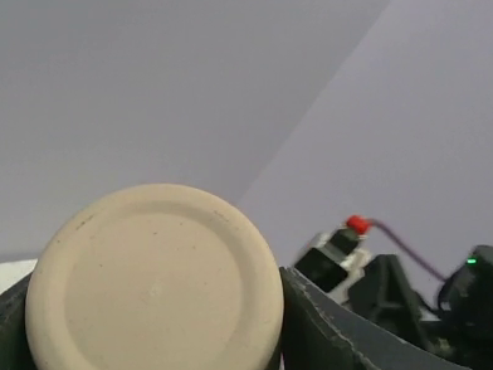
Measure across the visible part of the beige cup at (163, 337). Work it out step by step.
True span ~ 5.6 cm
Endpoints: (28, 337), (278, 337)
Apparent span = 278 - 28 = 250 px
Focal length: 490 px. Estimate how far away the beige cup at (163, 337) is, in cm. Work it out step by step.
Depth = focal length * true span / apparent span = 490 * 5.6 / 250 = 11.0 cm
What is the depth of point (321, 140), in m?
0.977
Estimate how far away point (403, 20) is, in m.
0.872
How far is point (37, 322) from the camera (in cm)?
11.0
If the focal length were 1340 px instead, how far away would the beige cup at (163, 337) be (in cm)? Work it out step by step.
Depth = focal length * true span / apparent span = 1340 * 5.6 / 250 = 30.0 cm
